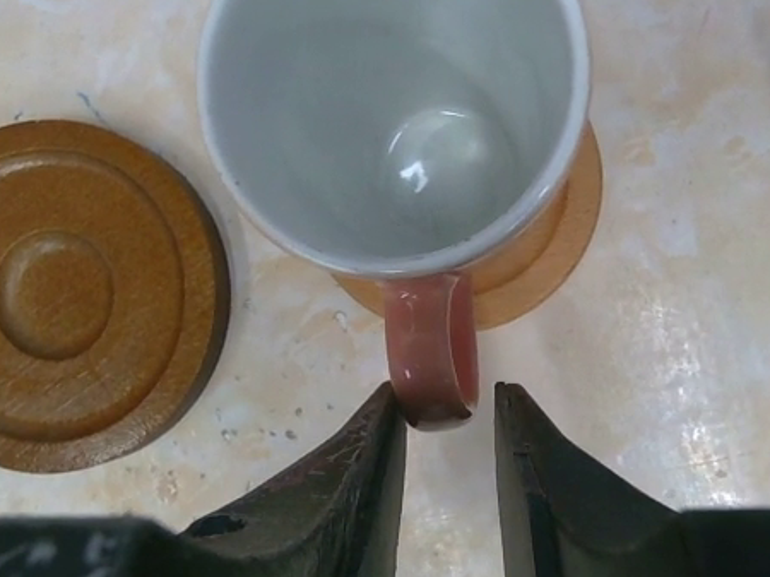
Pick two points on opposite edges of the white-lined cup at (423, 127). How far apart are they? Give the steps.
Physical size: about 6.2 cm
Edge pixels: (277, 242), (579, 6)
Apparent size = sqrt((579 - 277)^2 + (242 - 6)^2) = 383 px
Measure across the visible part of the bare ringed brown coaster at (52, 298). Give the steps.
Physical size: about 10.6 cm
Edge pixels: (76, 122), (76, 468)
Apparent size = 468 - 122 = 346 px
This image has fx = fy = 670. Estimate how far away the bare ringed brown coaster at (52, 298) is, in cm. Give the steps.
Distance from the camera = focal length * physical size / apparent size = 670 * 10.6 / 346 = 20.5 cm
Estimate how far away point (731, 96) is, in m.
0.199
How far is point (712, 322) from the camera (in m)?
0.198
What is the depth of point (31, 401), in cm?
20.6
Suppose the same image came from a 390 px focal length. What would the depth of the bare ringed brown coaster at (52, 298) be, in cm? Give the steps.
Distance from the camera = focal length * physical size / apparent size = 390 * 10.6 / 346 = 11.9 cm
